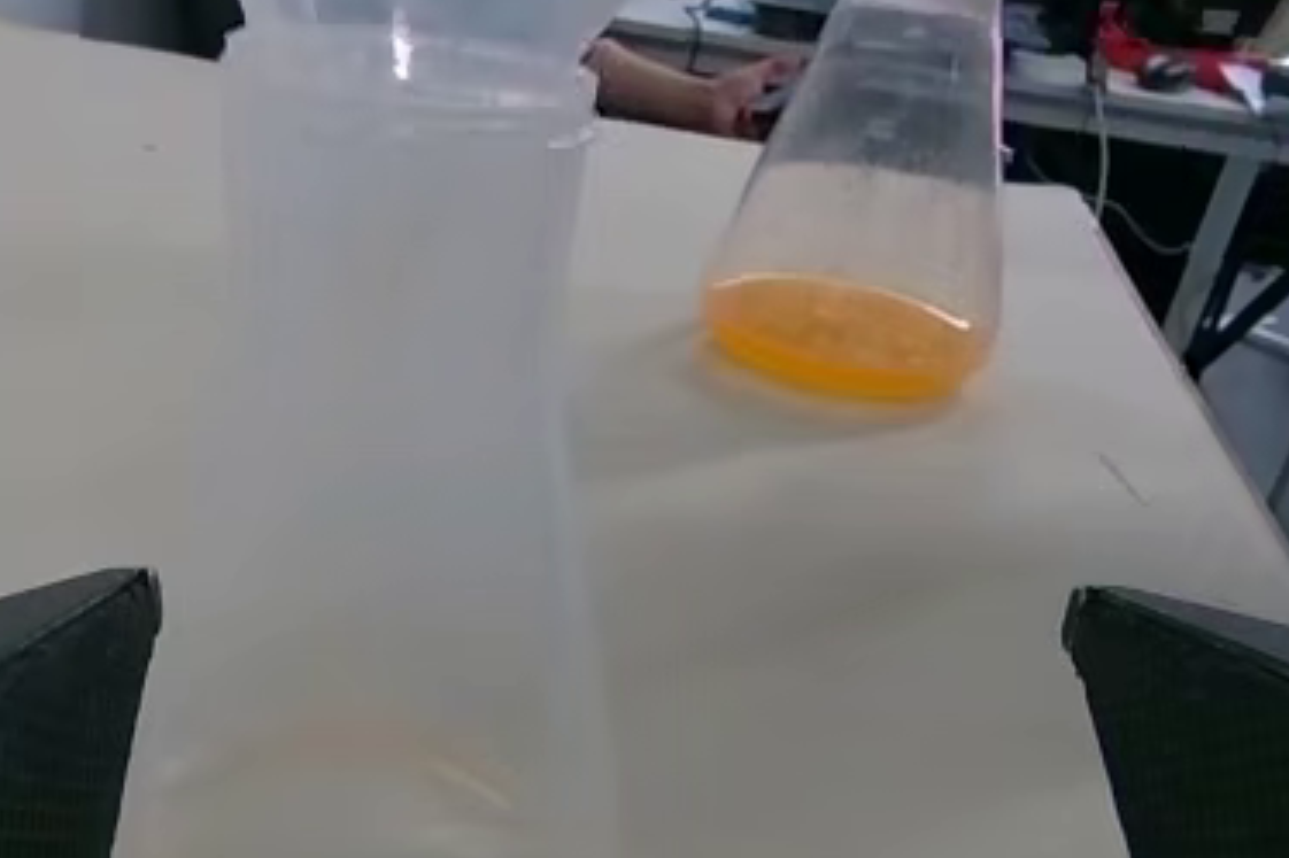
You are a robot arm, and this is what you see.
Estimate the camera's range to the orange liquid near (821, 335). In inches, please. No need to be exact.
The camera is 16 in from the orange liquid near (821, 335).
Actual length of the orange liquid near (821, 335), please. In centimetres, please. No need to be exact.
That's around 9 cm.
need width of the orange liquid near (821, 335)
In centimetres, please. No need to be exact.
I'd put it at 3 cm.
